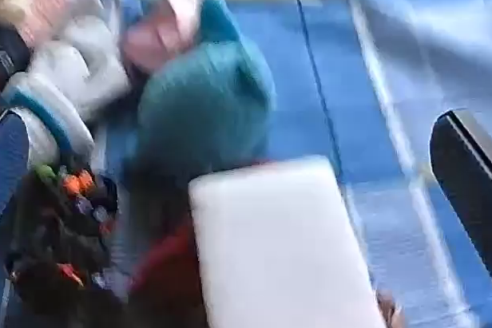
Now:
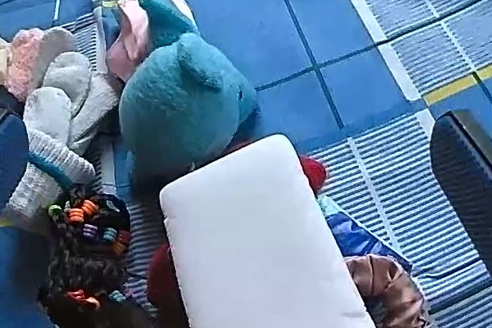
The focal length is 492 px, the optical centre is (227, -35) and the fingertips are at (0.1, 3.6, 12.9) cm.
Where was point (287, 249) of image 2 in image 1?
[319, 265]
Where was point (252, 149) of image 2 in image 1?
[292, 164]
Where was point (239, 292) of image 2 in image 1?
[272, 306]
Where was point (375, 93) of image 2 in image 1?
[377, 153]
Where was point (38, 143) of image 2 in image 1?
[49, 97]
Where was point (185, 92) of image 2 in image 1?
[234, 95]
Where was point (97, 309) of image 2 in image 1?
[80, 288]
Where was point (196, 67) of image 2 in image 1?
[255, 75]
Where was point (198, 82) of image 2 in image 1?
[251, 90]
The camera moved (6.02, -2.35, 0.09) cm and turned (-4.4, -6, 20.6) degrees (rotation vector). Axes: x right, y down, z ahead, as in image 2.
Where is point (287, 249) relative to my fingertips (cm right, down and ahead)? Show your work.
Same point in image 1: (319, 265)
Lens distortion: too large to triangulate
Depth ≈ 14.6 cm
Right of the camera ≈ 2.1 cm
Down from the camera ≈ 9.7 cm
Offset = (right, down, depth) - fingertips = (2.1, 9.7, 14.6) - (0.1, 3.6, 12.9) = (2.0, 6.1, 1.7) cm
If I closed now, would that point be between the fingertips? no
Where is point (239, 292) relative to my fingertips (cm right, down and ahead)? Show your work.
Same point in image 1: (272, 306)
Lens distortion: too large to triangulate
Depth ≈ 13.9 cm
Right of the camera ≈ 0.4 cm
Down from the camera ≈ 11.1 cm
Offset = (right, down, depth) - fingertips = (0.4, 11.1, 13.9) - (0.1, 3.6, 12.9) = (0.3, 7.5, 1.0) cm
If I closed now, would that point be between the fingertips? no
